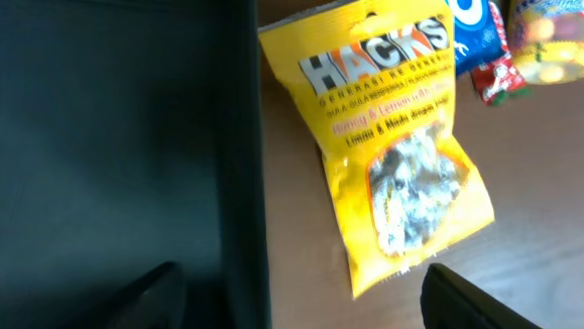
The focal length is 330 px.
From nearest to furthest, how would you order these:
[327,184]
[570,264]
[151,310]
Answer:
[151,310] < [327,184] < [570,264]

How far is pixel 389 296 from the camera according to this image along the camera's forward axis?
21.8cm

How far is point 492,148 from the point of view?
25.4cm

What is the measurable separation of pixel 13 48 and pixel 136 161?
0.215ft

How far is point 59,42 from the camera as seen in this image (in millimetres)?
143

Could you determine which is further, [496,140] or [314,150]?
[496,140]

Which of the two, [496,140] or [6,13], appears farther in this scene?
[496,140]

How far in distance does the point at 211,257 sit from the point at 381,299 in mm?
118

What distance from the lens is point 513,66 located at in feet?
0.75

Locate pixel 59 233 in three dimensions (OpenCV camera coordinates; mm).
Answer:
(-102, 30, 145)

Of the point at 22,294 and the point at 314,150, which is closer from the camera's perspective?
the point at 22,294

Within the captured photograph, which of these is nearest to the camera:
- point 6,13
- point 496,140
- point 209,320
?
point 6,13

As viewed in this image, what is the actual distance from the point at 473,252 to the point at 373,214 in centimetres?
12.8

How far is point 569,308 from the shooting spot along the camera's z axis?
0.996 feet

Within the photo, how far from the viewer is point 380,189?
0.17 metres

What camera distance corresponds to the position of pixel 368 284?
196 mm

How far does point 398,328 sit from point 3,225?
22.9 centimetres

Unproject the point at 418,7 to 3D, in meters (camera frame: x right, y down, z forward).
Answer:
(0.070, -0.087, 0.178)

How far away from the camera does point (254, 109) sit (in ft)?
0.34

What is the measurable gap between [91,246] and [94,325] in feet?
0.34

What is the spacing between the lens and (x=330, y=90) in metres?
0.16

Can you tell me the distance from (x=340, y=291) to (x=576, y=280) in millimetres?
268

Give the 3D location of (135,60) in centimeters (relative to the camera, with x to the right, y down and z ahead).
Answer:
(-7.3, -4.9, 15.4)
